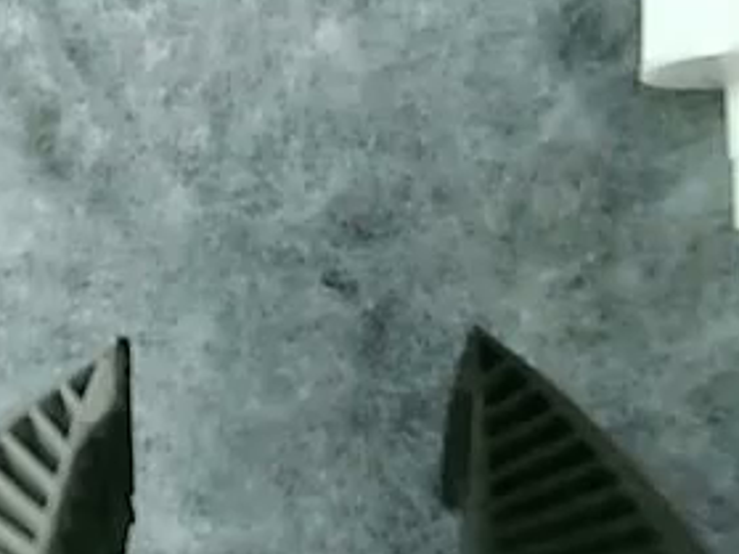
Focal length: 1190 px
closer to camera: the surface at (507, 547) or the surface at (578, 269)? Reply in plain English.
The surface at (507, 547), it seems.

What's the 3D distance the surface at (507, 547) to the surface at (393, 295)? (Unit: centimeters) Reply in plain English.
Straight line: 4.3 cm.

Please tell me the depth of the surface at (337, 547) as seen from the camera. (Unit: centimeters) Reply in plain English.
I'd estimate 13.9 cm.

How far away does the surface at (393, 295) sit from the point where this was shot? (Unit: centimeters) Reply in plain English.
13.9 cm, roughly.

